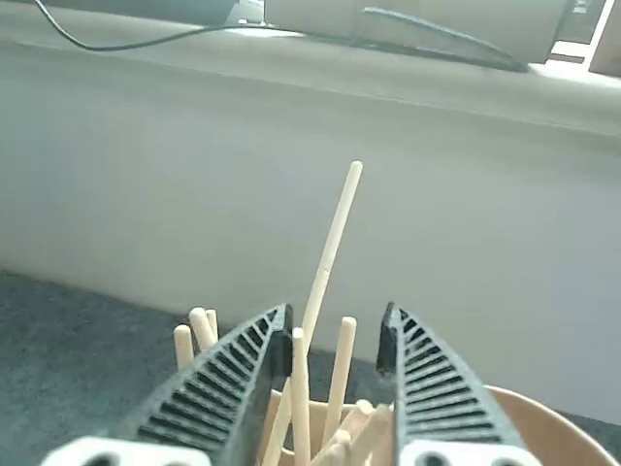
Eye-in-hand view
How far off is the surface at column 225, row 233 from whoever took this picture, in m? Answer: Approximately 0.394 meters.
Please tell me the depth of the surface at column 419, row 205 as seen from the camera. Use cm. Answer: Approximately 33.5 centimeters.
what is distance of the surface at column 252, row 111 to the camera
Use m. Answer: Approximately 0.332 meters.
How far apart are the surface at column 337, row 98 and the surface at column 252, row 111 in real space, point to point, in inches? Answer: Approximately 2.7 inches.
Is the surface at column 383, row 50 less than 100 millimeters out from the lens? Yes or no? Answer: No.
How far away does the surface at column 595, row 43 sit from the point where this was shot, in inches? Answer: Approximately 12.3 inches.
